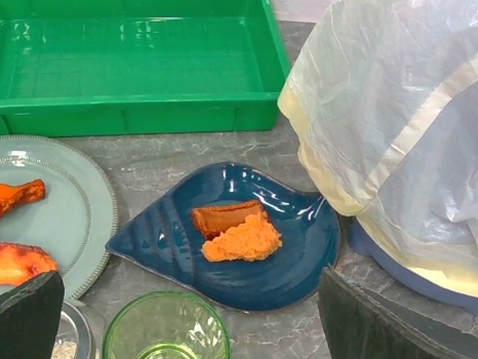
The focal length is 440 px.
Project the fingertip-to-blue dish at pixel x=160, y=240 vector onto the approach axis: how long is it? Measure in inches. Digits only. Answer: 6.8
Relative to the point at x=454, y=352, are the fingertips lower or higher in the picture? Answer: higher
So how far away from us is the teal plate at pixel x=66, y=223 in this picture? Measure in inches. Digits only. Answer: 16.9
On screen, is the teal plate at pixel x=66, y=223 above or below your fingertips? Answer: above
